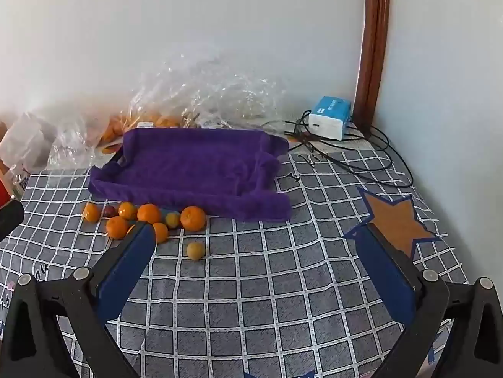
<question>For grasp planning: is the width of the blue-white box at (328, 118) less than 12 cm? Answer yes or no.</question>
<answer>yes</answer>
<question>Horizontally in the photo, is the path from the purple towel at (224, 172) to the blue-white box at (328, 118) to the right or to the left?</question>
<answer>right</answer>
